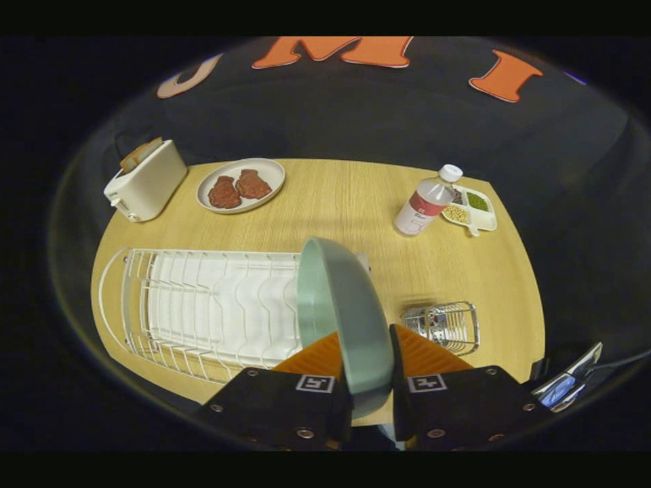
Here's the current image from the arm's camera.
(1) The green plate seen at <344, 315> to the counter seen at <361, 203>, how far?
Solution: Roughly 34.6 centimetres
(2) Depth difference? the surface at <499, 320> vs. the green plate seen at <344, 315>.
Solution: Roughly 20.1 centimetres
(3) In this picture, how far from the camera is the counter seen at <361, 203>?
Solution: Roughly 41.1 centimetres
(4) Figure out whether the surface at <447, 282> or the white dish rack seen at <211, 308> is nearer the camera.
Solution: The white dish rack seen at <211, 308>
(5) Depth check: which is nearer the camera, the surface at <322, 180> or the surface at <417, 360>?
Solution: The surface at <417, 360>
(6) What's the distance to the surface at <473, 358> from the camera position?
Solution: Roughly 26.0 centimetres
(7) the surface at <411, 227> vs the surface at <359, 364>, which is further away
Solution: The surface at <411, 227>
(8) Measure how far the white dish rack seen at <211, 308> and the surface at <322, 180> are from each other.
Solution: Roughly 33.4 centimetres
